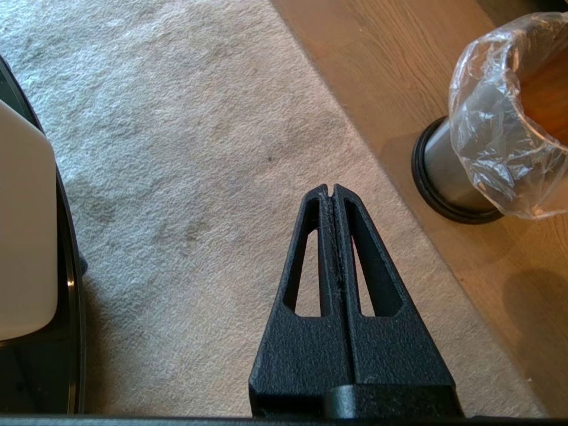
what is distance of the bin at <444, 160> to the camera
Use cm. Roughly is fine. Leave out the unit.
68
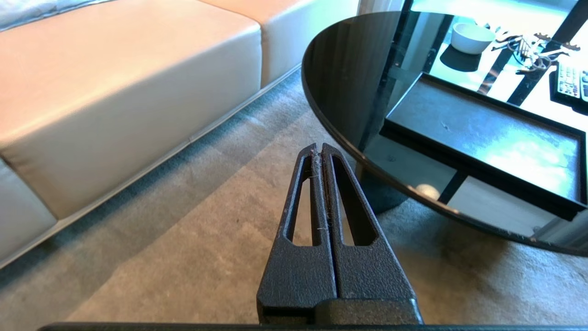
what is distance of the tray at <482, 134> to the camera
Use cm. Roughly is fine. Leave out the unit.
60
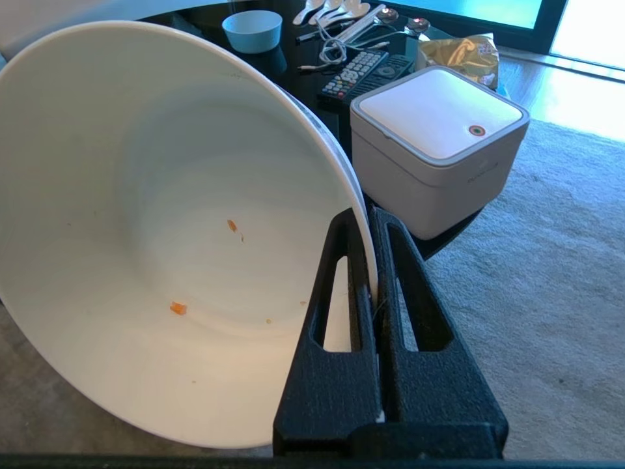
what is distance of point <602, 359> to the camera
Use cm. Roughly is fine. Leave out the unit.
81
